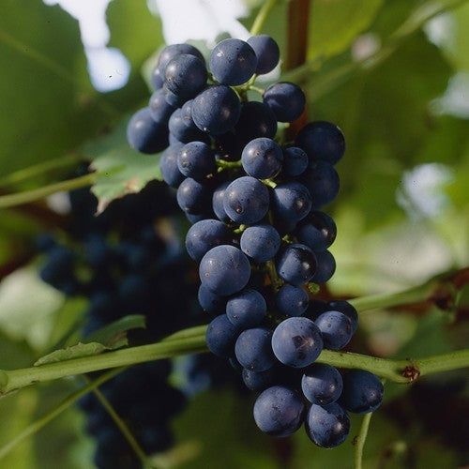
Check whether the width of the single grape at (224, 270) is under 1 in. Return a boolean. true
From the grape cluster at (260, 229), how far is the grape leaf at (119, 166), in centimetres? 11 cm
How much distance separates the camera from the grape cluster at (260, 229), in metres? 0.29 m
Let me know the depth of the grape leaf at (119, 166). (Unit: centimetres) 38 cm
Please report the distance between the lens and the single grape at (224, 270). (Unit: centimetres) 29 cm
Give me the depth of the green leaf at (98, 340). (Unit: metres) 0.33 m
